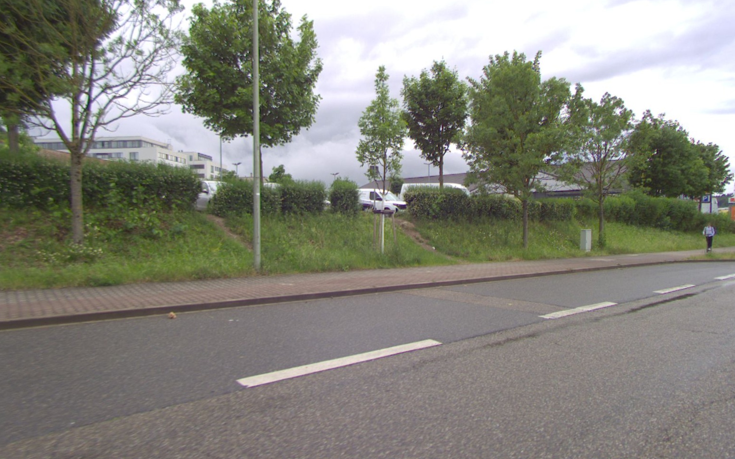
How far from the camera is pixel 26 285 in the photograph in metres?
9.16

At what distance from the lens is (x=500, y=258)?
1906cm

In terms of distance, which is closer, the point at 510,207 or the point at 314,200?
the point at 314,200

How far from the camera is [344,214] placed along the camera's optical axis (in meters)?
19.3

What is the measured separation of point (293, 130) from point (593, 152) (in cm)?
1817

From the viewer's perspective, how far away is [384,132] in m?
15.6

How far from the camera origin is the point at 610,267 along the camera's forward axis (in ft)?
60.2

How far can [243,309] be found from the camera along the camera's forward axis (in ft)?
27.1

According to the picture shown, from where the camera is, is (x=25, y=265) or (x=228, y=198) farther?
(x=228, y=198)

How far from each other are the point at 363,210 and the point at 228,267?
10.8 metres

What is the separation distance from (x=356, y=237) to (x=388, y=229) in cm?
176

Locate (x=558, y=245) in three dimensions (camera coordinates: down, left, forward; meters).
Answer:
(0.81, -10.42, 25.88)

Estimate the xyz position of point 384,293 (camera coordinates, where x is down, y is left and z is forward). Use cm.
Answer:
(137, -39, 1057)

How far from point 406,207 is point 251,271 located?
11.4 meters

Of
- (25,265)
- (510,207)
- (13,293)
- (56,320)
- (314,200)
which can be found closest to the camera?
(56,320)

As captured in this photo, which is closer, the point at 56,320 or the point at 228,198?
the point at 56,320

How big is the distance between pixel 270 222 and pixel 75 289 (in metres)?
7.76

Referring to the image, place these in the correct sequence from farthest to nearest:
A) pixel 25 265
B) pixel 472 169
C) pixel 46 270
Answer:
pixel 472 169 > pixel 25 265 > pixel 46 270

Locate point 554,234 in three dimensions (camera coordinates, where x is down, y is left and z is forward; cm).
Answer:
(28, -1103, 2798)

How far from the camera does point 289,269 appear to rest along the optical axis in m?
13.1

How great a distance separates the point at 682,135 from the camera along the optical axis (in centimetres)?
5076

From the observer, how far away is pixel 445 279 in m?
12.4

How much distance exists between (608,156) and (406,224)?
1758 cm
